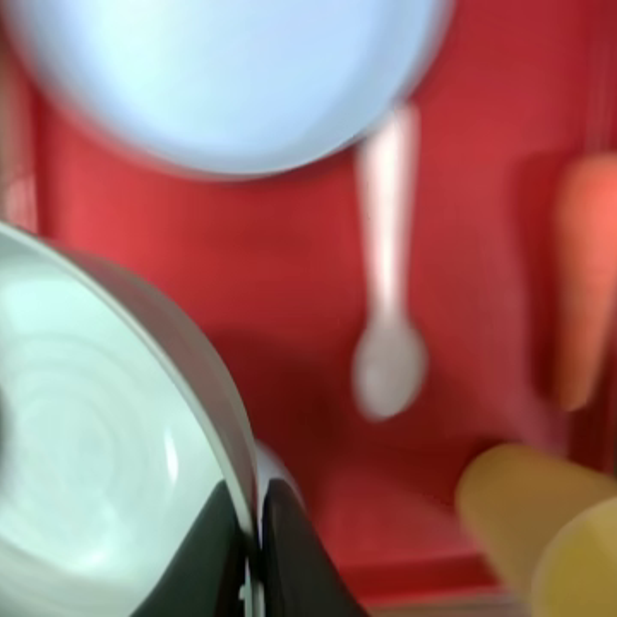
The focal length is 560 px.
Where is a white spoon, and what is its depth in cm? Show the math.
Pixel: (391, 357)
Opposite edges: (389, 113), (389, 417)
Size in pixels = 417 - 113 = 304 px
Real size: about 15.1 cm
Depth = focal length * real size / size in pixels = 560 * 15.1 / 304 = 27.8 cm
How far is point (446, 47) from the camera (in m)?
0.27
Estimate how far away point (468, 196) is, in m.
0.28
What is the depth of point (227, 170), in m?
0.25
